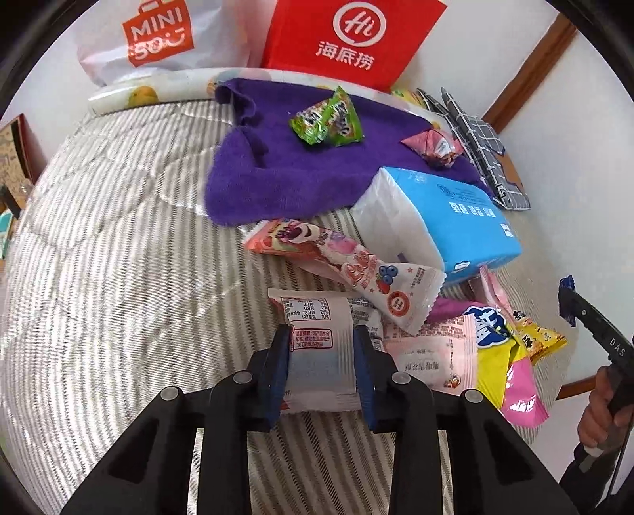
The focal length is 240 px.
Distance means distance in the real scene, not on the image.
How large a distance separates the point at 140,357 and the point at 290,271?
0.354 feet

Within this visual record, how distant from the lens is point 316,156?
0.745 ft

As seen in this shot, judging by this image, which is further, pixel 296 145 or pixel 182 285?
pixel 296 145

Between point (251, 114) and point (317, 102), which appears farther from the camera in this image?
point (317, 102)

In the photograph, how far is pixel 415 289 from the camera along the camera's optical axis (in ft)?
0.416

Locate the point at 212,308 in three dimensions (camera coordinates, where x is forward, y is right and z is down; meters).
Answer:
(0.128, -0.063, 0.022)

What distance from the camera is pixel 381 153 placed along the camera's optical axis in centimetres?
27.5

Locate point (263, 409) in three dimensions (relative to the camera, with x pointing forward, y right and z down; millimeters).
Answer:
(64, -18, 43)

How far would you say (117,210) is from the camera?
13.3cm

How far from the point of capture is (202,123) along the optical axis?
0.696 ft

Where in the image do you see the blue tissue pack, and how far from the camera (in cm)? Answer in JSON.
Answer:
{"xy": [448, 222], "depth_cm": 14.2}

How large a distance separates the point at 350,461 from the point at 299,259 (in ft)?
0.421

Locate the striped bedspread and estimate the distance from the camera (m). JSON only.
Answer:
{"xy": [119, 257], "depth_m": 0.119}

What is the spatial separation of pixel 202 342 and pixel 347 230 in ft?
0.436

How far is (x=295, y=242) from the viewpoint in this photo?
0.477 ft

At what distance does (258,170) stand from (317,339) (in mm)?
107

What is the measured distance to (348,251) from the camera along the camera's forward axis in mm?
142

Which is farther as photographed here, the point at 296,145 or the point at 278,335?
the point at 296,145

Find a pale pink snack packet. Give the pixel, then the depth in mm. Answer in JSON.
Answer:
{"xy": [317, 349], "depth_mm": 115}

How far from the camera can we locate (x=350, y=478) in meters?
0.100
